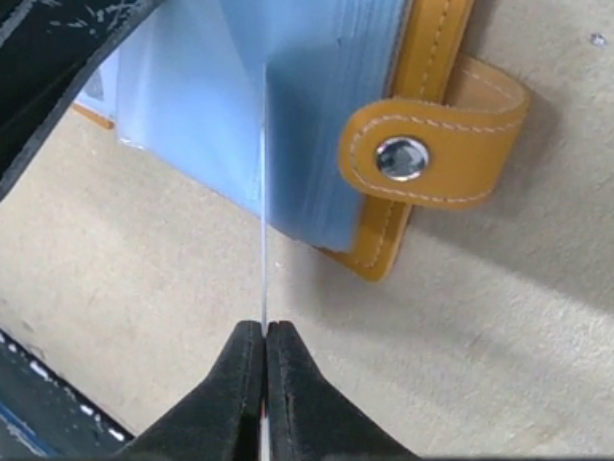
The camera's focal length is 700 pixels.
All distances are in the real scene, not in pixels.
Measure how far pixel (327, 263) and pixel (112, 208) are from each other. Tell me briefly.
Roughly 93 mm.

the depth at pixel (85, 219)? Tell me briefly.
It's roughly 258 mm from the lens.

Please report the distance between the lens and pixel (13, 343). Tell me briefly.
It's 346 mm away.

From this vantage point, how far off is pixel (327, 263)? Tell me briefly.
Around 192 mm.

From the camera, how far is pixel (18, 166)? Tell me briefly.
Roughly 157 mm.

In this picture, how far from the camera is pixel (562, 150)? Tell me briefly.
Looks like 141 mm.

Which would the camera see as farther away: pixel (112, 208) or pixel (520, 251)? Tell me briefly.
Pixel (112, 208) is more distant.

